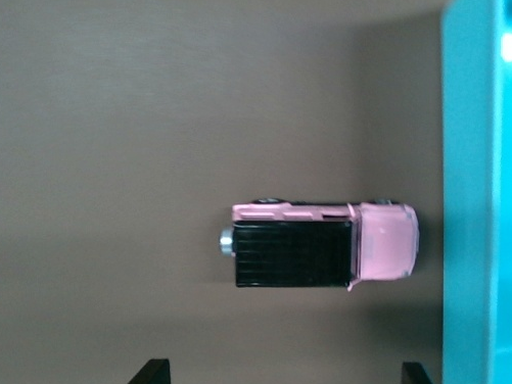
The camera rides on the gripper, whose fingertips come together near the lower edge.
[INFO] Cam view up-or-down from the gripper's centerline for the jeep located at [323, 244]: up
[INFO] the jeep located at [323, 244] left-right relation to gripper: right
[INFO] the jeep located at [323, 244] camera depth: 9 in
